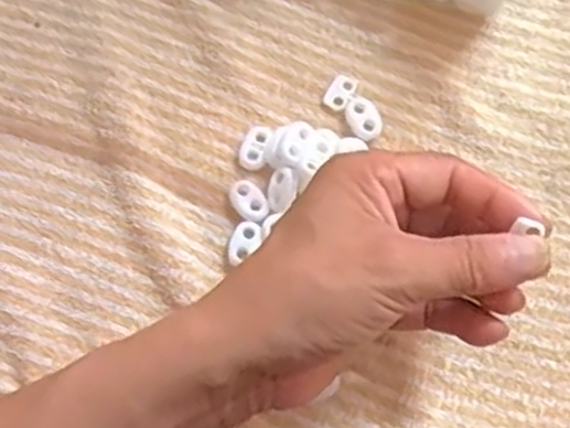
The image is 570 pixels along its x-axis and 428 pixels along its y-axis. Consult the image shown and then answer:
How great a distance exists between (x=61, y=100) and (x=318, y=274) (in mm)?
188

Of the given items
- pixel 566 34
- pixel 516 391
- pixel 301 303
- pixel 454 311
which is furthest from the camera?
pixel 566 34

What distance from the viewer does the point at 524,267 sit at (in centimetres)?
29.1

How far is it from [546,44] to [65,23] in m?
0.249

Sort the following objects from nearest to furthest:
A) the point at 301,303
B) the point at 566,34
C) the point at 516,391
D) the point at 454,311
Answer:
the point at 301,303, the point at 454,311, the point at 516,391, the point at 566,34

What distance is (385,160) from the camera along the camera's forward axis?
304mm

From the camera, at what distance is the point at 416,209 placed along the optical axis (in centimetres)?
31.5

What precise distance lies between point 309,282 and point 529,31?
8.49 inches

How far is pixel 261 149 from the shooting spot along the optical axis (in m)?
0.376

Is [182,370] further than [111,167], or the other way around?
[111,167]

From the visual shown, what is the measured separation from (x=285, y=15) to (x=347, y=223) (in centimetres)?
16.4

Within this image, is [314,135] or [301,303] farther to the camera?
[314,135]

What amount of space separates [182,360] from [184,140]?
141mm

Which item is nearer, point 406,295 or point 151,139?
point 406,295

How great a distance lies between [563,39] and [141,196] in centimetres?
23.0

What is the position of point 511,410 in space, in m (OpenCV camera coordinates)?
(0.101, 0.088, 0.351)

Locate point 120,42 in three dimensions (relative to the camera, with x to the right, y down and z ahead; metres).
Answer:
(-0.085, -0.089, 0.399)

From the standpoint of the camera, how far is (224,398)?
0.280m

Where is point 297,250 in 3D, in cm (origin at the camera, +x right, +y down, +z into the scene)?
(0.4, 1.3, 27.8)

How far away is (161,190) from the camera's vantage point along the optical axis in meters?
0.371

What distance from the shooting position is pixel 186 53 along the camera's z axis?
397 millimetres

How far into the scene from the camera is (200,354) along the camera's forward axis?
27.2cm

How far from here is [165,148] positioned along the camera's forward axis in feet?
1.248
